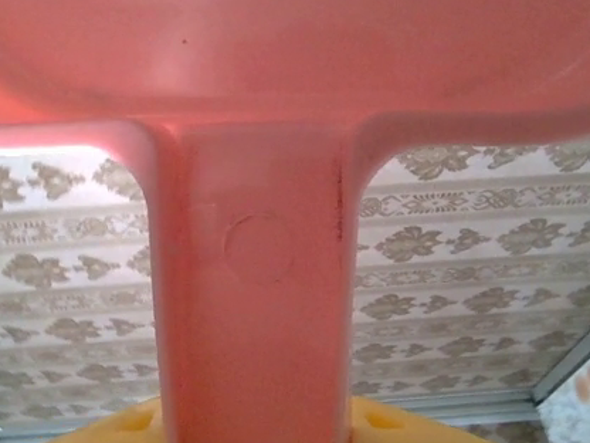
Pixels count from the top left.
Behind point (186,171), at a greater camera distance, sits point (50,169), by 39.4 centimetres.
Seen from the camera, point (264,396) lies at a depth of 7.2 centimetres.
From where the picture was taken, point (505,14) is about 9.7 centimetres away.
